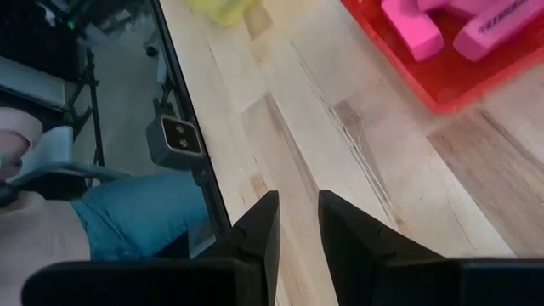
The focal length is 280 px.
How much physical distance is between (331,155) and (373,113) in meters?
0.048

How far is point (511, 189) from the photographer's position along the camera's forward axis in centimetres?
16.8

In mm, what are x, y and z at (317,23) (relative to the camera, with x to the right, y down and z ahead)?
(38, -129, 269)

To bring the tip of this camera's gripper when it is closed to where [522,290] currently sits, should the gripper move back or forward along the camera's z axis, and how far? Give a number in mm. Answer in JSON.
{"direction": "back", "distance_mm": 72}

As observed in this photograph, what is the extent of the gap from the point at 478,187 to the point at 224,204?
21.2cm

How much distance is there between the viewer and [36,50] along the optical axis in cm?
226.1

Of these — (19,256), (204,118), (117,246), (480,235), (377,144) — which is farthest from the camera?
(117,246)

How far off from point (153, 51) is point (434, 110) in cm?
228.6

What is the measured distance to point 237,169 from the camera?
27.8cm

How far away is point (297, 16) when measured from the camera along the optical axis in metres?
0.284

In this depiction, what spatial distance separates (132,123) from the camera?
197.4 cm

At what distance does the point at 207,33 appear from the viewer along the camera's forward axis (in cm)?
35.3

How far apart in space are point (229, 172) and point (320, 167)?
9.9 cm

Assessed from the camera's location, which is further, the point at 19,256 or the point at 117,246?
the point at 117,246

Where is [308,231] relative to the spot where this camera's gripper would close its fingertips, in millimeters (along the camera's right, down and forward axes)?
(14, 44, 116)

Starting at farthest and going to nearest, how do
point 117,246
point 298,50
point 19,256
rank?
point 117,246 > point 19,256 > point 298,50

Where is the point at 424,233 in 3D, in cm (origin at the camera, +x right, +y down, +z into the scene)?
(9.8, 5.2, 18.5)

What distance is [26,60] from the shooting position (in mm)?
2190

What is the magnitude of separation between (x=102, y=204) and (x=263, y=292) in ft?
2.546

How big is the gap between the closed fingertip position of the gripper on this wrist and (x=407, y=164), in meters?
0.124

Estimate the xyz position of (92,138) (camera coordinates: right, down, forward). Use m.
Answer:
(-1.503, -0.132, 2.216)

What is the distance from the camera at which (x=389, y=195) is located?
201 mm

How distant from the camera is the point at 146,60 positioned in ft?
6.789

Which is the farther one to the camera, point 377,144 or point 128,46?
point 128,46

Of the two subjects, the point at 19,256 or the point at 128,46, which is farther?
the point at 128,46

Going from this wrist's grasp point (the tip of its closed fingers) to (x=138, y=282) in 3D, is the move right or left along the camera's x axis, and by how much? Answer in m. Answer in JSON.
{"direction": "left", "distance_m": 0.028}

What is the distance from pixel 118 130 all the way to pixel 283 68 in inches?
84.11
